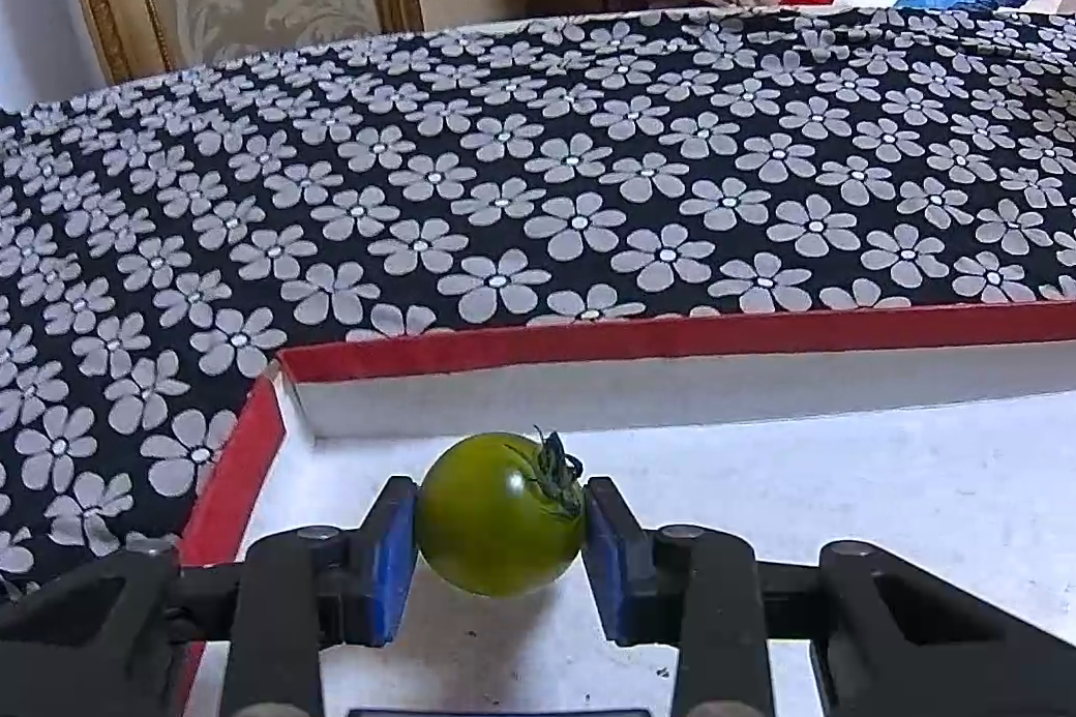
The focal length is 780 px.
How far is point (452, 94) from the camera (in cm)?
40.5
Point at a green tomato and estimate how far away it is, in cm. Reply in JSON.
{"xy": [498, 506], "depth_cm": 13.4}
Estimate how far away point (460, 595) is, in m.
0.180
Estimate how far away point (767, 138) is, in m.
0.340
